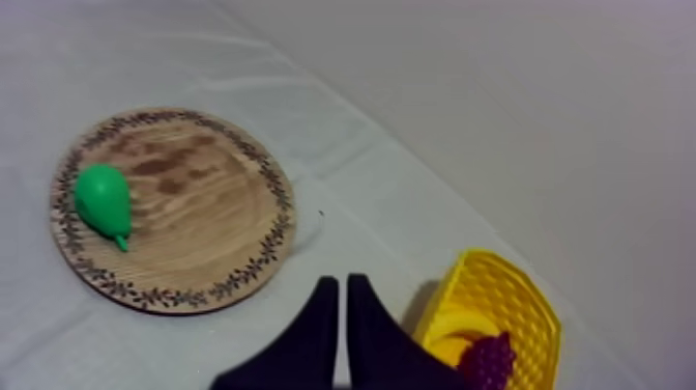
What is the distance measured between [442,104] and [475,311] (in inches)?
13.15

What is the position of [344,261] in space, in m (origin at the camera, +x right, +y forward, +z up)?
(-0.019, 0.490, -0.080)

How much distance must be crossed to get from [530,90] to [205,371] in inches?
22.36

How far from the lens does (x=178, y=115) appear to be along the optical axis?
511 mm

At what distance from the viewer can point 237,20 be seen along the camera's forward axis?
742 millimetres

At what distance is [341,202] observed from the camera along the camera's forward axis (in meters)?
0.551

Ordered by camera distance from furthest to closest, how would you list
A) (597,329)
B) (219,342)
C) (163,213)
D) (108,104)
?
(597,329)
(108,104)
(163,213)
(219,342)

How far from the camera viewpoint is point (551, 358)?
1.340 ft

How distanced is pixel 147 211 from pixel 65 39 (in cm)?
38.8

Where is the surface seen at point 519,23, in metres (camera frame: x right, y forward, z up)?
(0.238, 0.527, 0.258)

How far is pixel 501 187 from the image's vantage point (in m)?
0.643

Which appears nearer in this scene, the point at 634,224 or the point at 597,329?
the point at 634,224

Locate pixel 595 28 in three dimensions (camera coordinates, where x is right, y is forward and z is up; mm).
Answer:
(340, 473, 243)

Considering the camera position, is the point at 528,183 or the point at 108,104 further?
the point at 528,183

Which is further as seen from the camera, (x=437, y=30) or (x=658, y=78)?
(x=437, y=30)

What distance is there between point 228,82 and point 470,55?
38.8cm

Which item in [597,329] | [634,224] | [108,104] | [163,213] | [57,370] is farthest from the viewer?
[597,329]

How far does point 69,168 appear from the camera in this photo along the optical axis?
384 millimetres

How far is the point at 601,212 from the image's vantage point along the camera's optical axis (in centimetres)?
57.0

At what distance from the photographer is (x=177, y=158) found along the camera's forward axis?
1.561 feet

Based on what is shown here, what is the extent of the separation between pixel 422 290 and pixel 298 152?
25.9 cm

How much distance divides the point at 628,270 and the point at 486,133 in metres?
0.350

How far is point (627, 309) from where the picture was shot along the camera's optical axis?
598 mm
